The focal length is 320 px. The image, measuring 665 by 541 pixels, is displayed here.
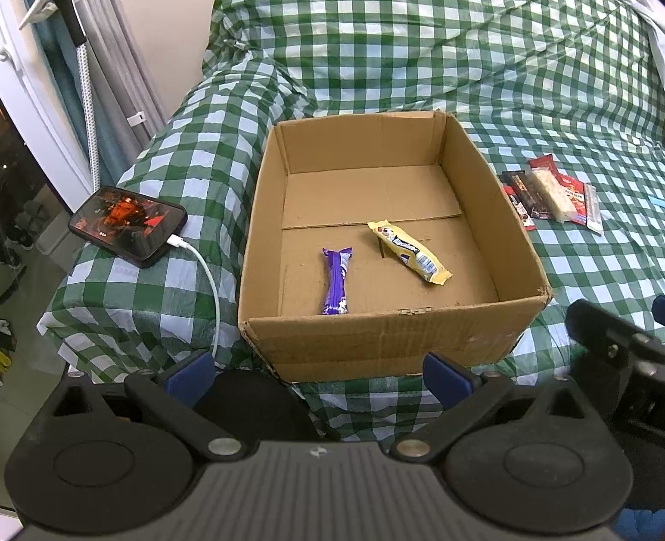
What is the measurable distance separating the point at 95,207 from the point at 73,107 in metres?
0.621

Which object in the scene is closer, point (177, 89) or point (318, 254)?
point (318, 254)

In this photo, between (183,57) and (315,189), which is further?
(183,57)

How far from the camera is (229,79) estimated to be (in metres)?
0.531

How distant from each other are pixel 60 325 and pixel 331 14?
75.2cm

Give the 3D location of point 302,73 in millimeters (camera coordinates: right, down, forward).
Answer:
(-64, -452, 632)

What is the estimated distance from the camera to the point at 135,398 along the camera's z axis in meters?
0.073

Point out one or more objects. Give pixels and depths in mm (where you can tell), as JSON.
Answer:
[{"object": "open cardboard box", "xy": [493, 182], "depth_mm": 332}, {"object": "white charging cable", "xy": [216, 304]}, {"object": "purple snack bar", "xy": [336, 281], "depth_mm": 352}, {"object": "yellow snack bar", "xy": [409, 253], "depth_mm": 371}, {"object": "phone", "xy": [129, 225], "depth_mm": 279}]

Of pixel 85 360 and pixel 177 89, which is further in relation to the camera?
pixel 177 89

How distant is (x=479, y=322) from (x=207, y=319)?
0.813ft

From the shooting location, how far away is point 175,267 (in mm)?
279

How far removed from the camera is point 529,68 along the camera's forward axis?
0.550 meters

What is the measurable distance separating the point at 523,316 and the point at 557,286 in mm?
186

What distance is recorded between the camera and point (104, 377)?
34.2 cm

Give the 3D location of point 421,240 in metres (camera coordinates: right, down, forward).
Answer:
(0.118, -0.040, 0.417)

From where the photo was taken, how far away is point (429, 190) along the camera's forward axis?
470mm

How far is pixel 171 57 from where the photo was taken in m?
0.750

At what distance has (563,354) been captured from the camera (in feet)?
1.038
